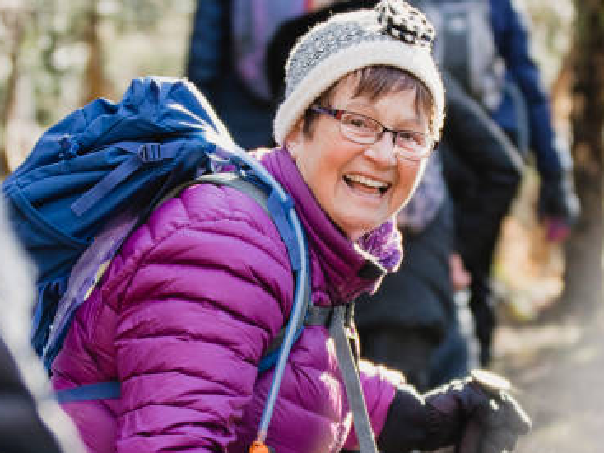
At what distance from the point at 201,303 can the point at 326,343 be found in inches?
18.1

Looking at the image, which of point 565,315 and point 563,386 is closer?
point 563,386

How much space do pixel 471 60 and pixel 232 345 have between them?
3.71 metres

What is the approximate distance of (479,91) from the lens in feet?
20.0

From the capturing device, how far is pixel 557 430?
26.5 ft

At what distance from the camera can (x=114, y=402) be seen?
265 cm

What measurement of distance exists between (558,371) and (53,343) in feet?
26.5

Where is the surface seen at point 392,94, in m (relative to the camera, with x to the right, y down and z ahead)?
(0.23, -0.34, 3.09)

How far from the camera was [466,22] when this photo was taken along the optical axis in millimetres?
5981

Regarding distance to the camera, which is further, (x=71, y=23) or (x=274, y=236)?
(x=71, y=23)

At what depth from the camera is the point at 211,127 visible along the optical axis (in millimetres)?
2949

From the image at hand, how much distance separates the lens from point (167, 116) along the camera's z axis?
2856 mm

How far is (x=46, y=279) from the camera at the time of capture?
2.79 m

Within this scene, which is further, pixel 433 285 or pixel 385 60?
pixel 433 285

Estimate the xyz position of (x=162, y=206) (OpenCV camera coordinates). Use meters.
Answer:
(-0.31, -0.04, 2.68)

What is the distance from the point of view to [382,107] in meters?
3.10

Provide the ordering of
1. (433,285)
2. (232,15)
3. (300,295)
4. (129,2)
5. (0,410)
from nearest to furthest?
(0,410), (300,295), (433,285), (232,15), (129,2)

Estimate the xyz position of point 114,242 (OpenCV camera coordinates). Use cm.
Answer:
(-42, 4, 267)

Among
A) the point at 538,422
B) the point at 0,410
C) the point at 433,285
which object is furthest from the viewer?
the point at 538,422

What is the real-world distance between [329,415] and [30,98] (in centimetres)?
1503

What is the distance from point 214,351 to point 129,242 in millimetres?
349

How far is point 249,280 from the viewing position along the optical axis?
2588 millimetres

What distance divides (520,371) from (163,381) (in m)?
8.15
